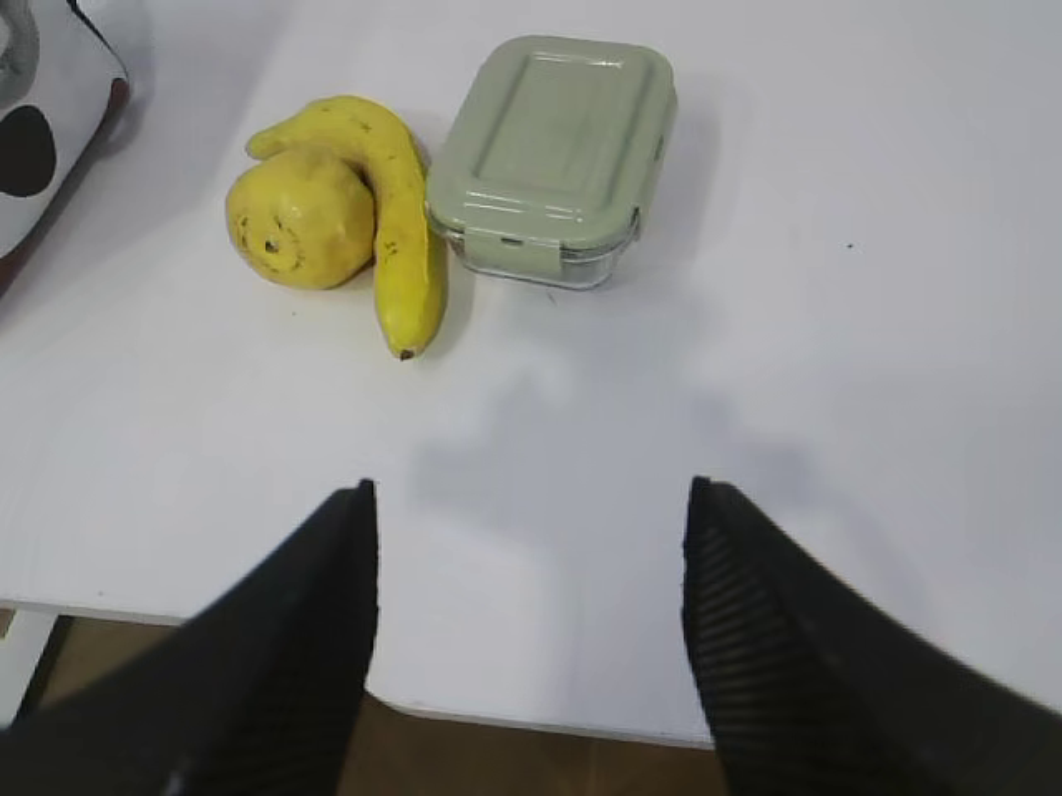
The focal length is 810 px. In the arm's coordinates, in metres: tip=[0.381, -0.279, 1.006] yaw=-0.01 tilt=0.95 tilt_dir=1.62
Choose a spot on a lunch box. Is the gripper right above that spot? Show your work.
Lunch box: pixel (556, 153)
Spot straight below the gripper: (564, 719)
Gap right in the picture ≈ 0.007 m
Gap up in the picture ≈ 0.241 m
Picture right, in the arm's axes = (cos(yaw), sin(yaw)) = (cos(-0.01), sin(-0.01)) = (1.000, -0.010)
Picture up, in the arm's axes = (-sin(yaw), cos(yaw)) = (0.010, 1.000)
Move = gap right × picture right + gap up × picture up = 0.007 × (1.000, -0.010) + 0.241 × (0.010, 1.000) = (0.009, 0.241) m
Goal = tip + move = (0.381, -0.279) + (0.009, 0.241) = (0.390, -0.038) m
Distance to move = √(0.009² + 0.241²) = 0.241 m
Lined up (within 0.02 m)? 0.241 ≥ 0.02, so no
